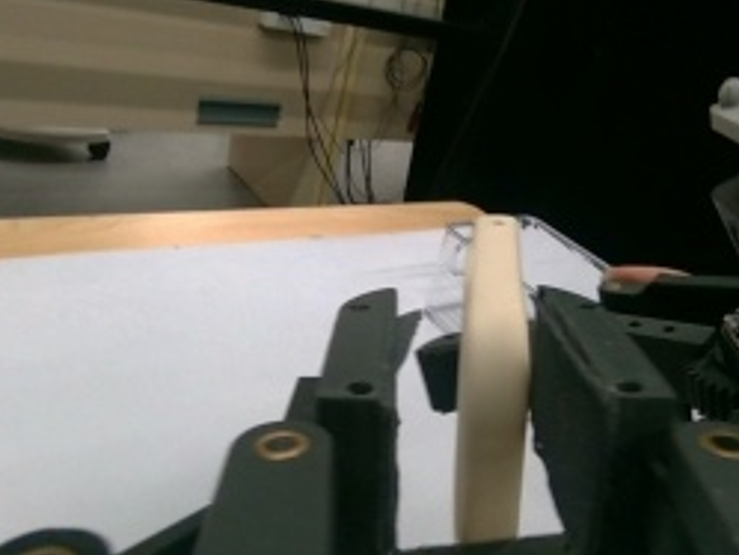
Tell me the distance between the camera and the surface at <333, 250>.
Answer: 547 millimetres
Tell me the distance between the camera and the case at <491, 381>.
Answer: 106 millimetres
Tell me the distance between the camera and the surface at <75, 99>.
Answer: 1402 millimetres
Tell me the distance between the camera and the surface at <520, 378>.
Answer: 105 millimetres
